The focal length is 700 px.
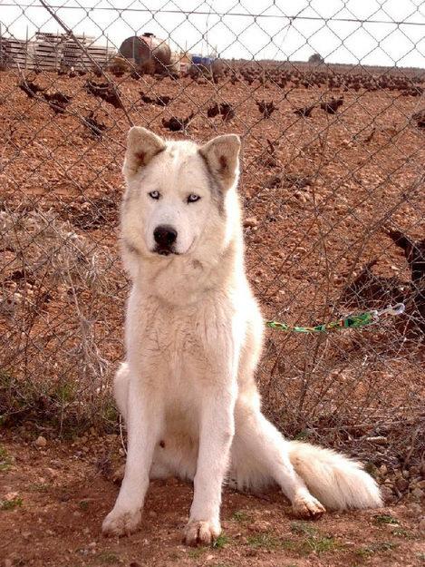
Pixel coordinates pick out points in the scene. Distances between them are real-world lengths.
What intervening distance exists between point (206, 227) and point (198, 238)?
7 cm

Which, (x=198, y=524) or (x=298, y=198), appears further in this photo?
(x=298, y=198)

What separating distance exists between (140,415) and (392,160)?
6575mm

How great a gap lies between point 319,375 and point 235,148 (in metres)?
1.48

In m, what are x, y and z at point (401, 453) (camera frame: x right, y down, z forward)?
(1.03, 0.92, 3.80)

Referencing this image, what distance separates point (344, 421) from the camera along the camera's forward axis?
4016mm

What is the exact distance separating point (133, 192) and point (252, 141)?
6330mm

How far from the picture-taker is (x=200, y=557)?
2775 millimetres

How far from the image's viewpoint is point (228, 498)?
339cm

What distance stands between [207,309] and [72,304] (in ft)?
6.69

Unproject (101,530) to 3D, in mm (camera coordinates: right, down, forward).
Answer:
(-479, 1060, 3008)

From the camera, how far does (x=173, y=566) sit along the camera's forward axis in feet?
8.83

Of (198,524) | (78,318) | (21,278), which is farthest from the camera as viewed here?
(21,278)

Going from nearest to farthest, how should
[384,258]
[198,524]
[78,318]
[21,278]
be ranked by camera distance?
[198,524] → [78,318] → [21,278] → [384,258]

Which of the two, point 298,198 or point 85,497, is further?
point 298,198

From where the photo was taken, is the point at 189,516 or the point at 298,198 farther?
the point at 298,198

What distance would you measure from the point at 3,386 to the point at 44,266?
82cm

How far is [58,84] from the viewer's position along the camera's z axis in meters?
9.71

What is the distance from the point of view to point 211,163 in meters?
3.20

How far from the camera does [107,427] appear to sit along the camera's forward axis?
3996 mm

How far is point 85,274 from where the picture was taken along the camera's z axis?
13.7 ft

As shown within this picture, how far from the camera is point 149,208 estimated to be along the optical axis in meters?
3.09

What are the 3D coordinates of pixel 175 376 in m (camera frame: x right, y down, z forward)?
(-0.17, 0.42, 3.13)
